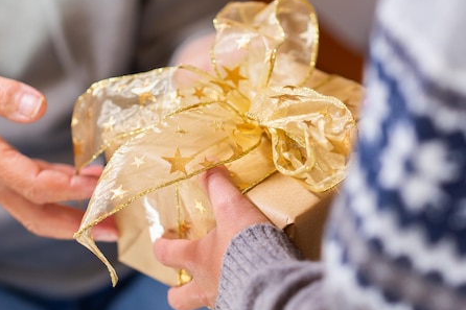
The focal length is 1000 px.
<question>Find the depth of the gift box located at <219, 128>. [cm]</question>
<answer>Measured from the camera, the gift box located at <219, 128> is 64.1 centimetres away.</answer>
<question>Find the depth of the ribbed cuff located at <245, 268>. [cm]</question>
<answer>Measured from the camera, the ribbed cuff located at <245, 268> is 57.5 centimetres away.</answer>
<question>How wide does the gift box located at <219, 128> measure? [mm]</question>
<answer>To fit around the gift box located at <219, 128>, the fingers should spread 202 millimetres.</answer>
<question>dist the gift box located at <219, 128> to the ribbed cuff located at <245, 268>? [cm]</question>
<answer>The vector from the gift box located at <219, 128> to the ribbed cuff located at <245, 268> has a length of 10.8 centimetres.</answer>
